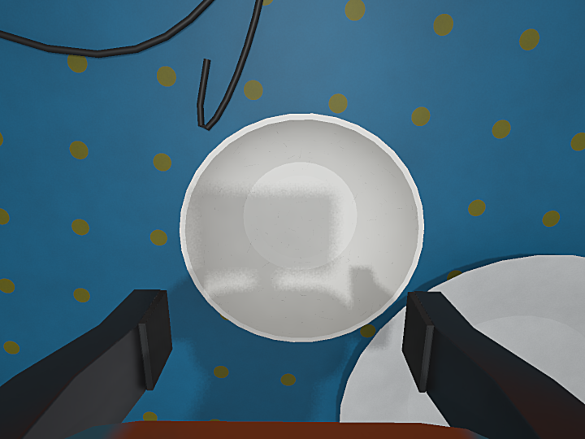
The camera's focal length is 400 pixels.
How far away does the surface at column 313, row 152 sit from the point where this was shot?
A. 44.3 cm
B. 24.3 cm
C. 13.3 cm
D. 7.3 cm
B.

How far away does the bowl at column 301, row 228 sit from the point where this was shot?
A. 16.9 cm
B. 26.5 cm
B.

How far away does the plate at column 501, row 309 sit from the point where this was shot?
A. 54.3 cm
B. 28.3 cm
B.

How far away does the surface at column 18, row 267 sit from the point where this was shot?
A. 15.4 cm
B. 27.6 cm
B.

How far away does the surface at column 292, row 160 sit from the point where this was shot?
A. 13.3 cm
B. 24.9 cm
B.

How far away does the surface at column 563, row 195 sit from the point where this was shot?
A. 57.8 cm
B. 39.1 cm
C. 26.4 cm
D. 17.8 cm
C.

Camera-to-surface at column 483, row 235 range?
A. 45.9 cm
B. 27.2 cm
C. 77.4 cm
D. 130.4 cm
B.

